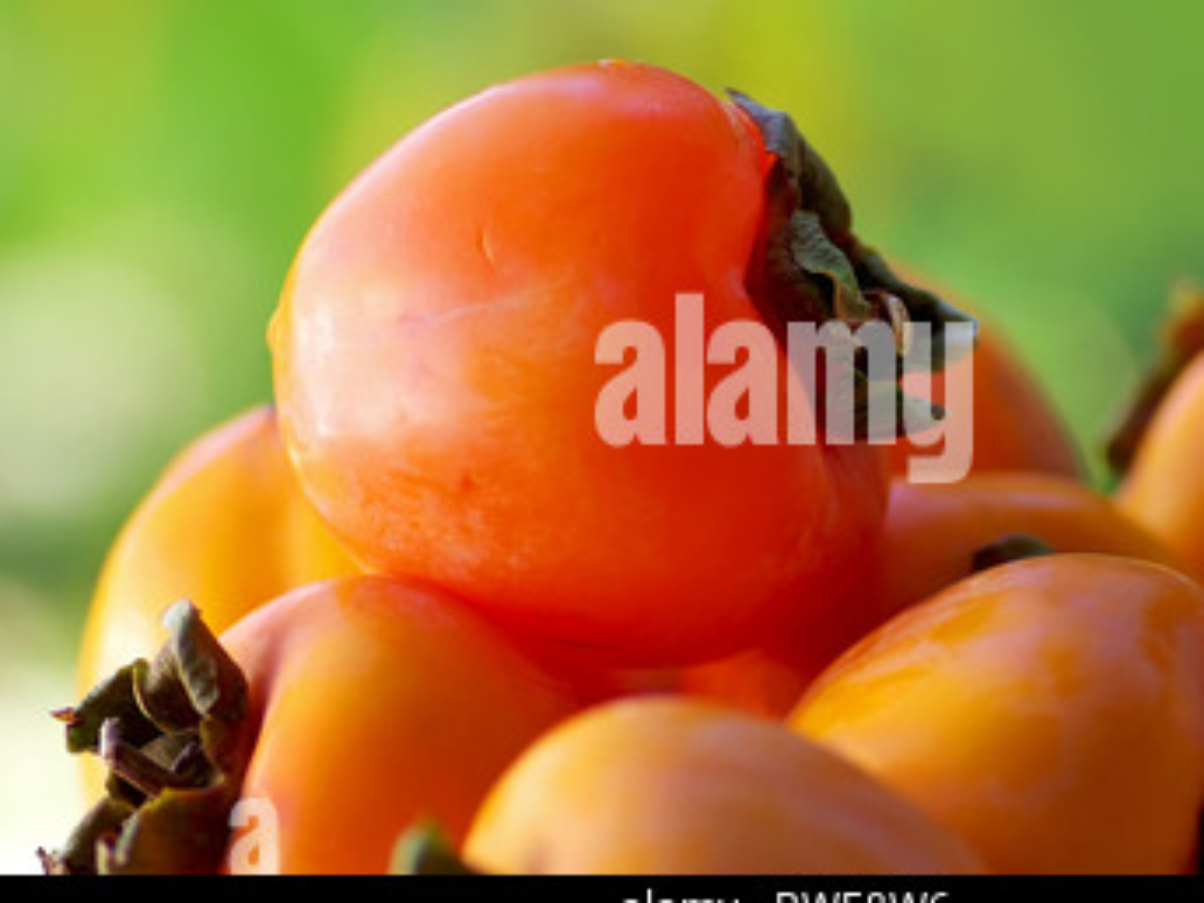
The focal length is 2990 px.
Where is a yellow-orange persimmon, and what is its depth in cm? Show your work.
Location: (698, 803)
Edge pixels: (491, 792), (967, 848)
Size in pixels = √((967 - 491)² + (848 - 792)²) = 479 px
True size ≈ 4.6 cm
Distance from the camera = focal length · true size / size in pixels = 2990 · 4.6 / 479 = 28.7 cm
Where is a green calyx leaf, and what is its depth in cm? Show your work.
Location: (841, 274)
Edge pixels: (729, 92), (932, 425)
Size in pixels = √((932 - 729)² + (425 - 92)²) = 390 px
True size ≈ 4.7 cm
Distance from the camera = focal length · true size / size in pixels = 2990 · 4.7 / 390 = 36.0 cm
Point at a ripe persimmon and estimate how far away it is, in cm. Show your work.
Location: (523, 379)
Edge pixels: (376, 162), (831, 603)
Size in pixels = √((831 - 376)² + (603 - 162)²) = 634 px
True size ≈ 7.3 cm
Distance from the camera = focal length · true size / size in pixels = 2990 · 7.3 / 634 = 34.4 cm
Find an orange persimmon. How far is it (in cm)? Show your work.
Location: (306, 729)
Edge pixels: (47, 862), (593, 673)
Size in pixels = √((593 - 47)² + (862 - 673)²) = 578 px
True size ≈ 6.5 cm
Distance from the camera = focal length · true size / size in pixels = 2990 · 6.5 / 578 = 33.6 cm
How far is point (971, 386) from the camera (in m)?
0.47
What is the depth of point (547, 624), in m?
0.35
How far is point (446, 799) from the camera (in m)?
0.33
